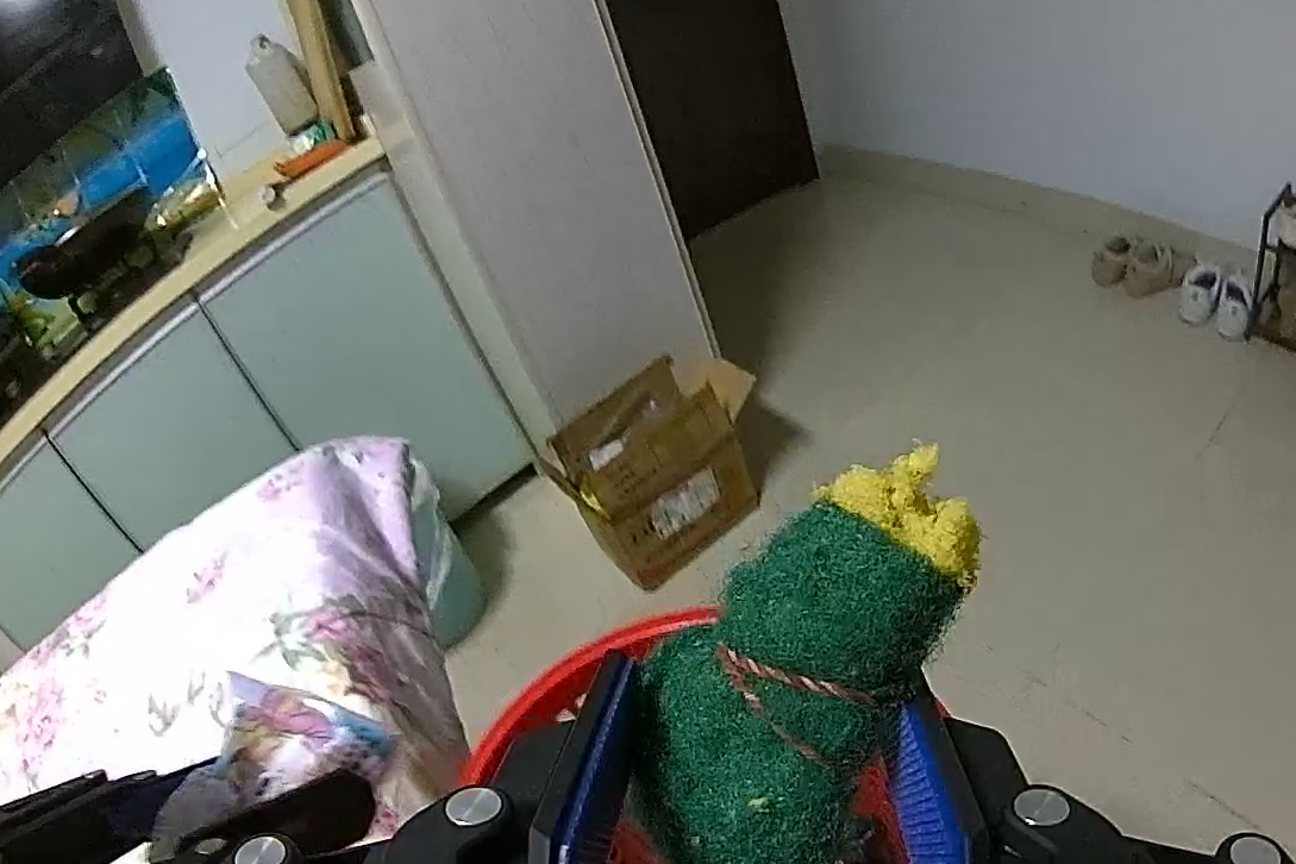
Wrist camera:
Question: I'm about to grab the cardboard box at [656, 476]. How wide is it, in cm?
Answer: around 29.8 cm

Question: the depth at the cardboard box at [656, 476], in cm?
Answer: around 111.7 cm

